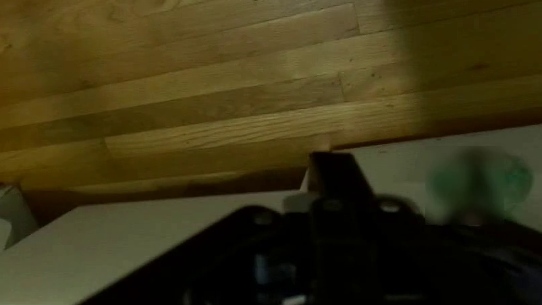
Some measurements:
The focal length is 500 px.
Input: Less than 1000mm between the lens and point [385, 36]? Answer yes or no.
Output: Yes
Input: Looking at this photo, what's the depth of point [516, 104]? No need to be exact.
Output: Roughly 809mm from the viewpoint.
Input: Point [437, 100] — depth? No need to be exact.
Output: It's roughly 833mm from the lens.
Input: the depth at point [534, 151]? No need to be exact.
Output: Around 741mm.
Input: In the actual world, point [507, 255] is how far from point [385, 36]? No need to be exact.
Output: About 733mm, straight-line.
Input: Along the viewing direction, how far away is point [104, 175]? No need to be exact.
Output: About 1072mm.
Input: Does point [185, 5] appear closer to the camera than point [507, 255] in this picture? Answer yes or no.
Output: No
